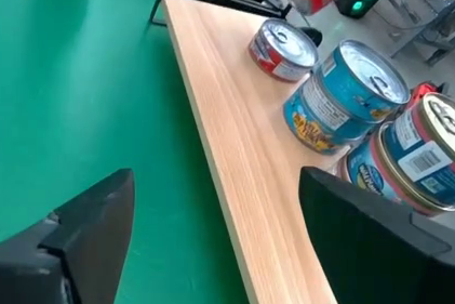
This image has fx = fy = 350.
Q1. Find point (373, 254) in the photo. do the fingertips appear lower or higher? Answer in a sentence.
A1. The fingertips are higher in the photo.

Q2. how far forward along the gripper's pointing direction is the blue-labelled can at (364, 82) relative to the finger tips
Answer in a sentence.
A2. The along-axis distance from the fingertips to the blue-labelled can at (364, 82) works out to 217 millimetres.

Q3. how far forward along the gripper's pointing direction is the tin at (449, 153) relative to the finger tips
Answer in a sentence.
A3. The along-axis distance from the fingertips to the tin at (449, 153) works out to 130 millimetres.

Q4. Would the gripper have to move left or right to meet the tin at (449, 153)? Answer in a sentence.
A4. In this image, the tin at (449, 153) sits on the gripper's right.

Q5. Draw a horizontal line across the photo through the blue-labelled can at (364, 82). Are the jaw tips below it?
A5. Yes.

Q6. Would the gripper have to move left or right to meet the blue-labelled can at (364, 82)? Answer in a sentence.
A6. With respect to the fingers, the blue-labelled can at (364, 82) is located on the right.

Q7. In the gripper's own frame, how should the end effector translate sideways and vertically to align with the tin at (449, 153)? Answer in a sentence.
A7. To center the tin at (449, 153) on the tool axis, the gripper moves 178 millimetres to the right and 51 millimetres down.

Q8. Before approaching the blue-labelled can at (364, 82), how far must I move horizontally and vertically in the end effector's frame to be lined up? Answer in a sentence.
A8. Aligning the claw with the blue-labelled can at (364, 82) in the gripper's frame takes 154 millimetres to the right and 22 millimetres down.

